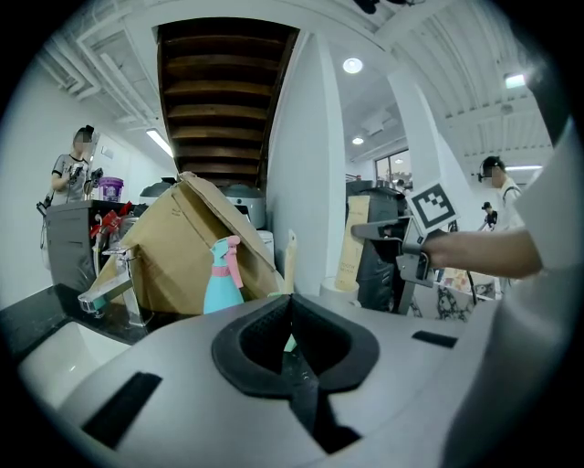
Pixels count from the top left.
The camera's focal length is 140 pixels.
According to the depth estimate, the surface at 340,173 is 60 cm from the camera.
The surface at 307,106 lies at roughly 75 cm from the camera.
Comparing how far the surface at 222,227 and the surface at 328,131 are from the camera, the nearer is the surface at 222,227.
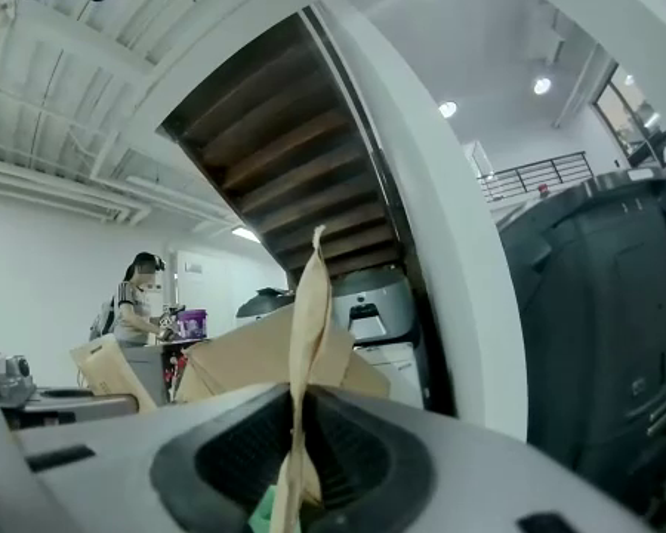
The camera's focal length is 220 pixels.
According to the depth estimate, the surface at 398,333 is 118 cm from the camera.
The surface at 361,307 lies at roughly 127 cm from the camera.
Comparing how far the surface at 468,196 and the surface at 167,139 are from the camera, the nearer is the surface at 468,196.
